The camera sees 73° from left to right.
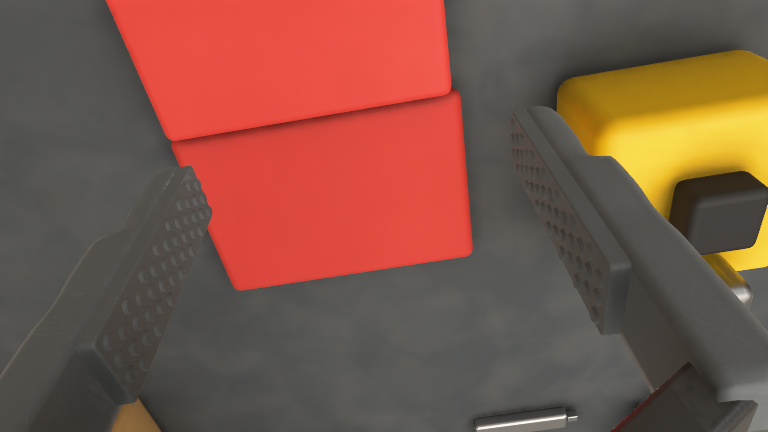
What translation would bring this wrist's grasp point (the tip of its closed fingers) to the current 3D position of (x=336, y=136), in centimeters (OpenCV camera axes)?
(-1.5, -2.4, 11.0)

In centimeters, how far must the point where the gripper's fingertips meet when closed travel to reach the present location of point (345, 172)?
12.2

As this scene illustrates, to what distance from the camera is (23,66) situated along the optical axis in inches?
9.12

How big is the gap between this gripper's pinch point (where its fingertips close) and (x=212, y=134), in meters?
0.123

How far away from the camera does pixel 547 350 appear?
35.5cm

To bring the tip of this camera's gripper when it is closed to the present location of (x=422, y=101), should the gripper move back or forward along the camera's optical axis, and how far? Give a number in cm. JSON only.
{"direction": "forward", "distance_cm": 10.3}

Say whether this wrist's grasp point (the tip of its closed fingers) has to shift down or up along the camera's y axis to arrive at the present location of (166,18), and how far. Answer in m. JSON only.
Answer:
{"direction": "up", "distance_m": 0.064}

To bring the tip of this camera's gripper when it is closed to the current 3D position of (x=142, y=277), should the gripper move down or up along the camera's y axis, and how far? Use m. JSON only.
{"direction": "down", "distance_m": 0.025}

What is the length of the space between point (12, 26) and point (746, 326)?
0.276 meters

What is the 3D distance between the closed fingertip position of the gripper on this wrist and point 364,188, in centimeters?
12.7

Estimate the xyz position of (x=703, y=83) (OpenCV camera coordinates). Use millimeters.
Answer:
(131, -54, 212)

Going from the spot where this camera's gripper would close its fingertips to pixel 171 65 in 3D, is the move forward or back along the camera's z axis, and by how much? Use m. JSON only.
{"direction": "forward", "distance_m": 0.078}

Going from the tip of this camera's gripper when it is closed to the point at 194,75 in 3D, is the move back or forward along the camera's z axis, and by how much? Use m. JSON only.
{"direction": "forward", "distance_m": 0.081}

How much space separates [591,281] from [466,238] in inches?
7.70

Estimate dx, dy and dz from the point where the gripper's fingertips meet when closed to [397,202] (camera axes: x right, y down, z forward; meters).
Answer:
(0.015, 0.006, 0.133)

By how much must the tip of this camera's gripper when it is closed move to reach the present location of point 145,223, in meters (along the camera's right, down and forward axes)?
(-0.044, 0.015, -0.023)

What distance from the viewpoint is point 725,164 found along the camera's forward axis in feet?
0.676

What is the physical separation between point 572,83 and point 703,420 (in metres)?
0.202

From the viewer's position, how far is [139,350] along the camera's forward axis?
94 millimetres

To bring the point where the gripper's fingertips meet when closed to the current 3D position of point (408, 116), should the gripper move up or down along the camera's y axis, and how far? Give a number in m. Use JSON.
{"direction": "up", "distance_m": 0.033}
